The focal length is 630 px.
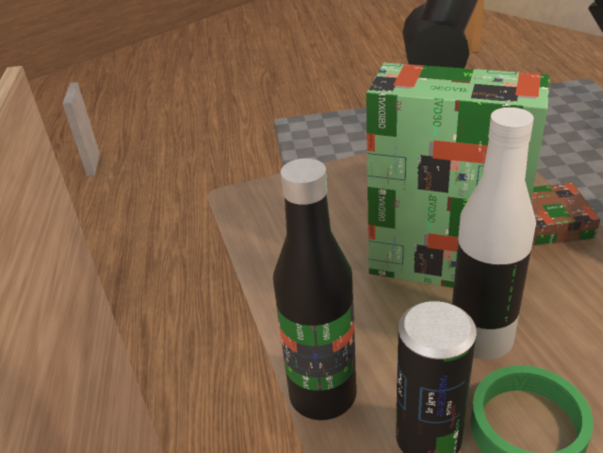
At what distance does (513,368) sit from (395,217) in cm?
17.9

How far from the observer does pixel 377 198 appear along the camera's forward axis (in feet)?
2.01

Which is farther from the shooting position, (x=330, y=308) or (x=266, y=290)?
(x=266, y=290)

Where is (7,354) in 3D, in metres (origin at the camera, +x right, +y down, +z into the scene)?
(-0.319, 0.138, 0.698)

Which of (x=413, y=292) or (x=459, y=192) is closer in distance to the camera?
(x=459, y=192)

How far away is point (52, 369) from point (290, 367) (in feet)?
1.48

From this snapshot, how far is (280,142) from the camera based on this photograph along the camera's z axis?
0.91 metres

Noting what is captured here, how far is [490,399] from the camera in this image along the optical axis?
1.762ft

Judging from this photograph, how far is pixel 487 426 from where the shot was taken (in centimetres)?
49.1

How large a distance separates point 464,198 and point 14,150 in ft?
1.85

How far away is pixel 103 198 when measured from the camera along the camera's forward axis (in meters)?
2.45

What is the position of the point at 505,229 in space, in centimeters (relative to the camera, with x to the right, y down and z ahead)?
(15.8, 0.3, 48.6)

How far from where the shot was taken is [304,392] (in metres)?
0.52

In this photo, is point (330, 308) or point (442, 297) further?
point (442, 297)

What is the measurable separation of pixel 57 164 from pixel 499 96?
70.2 cm

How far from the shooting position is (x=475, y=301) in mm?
535

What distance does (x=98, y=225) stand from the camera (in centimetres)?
231.8
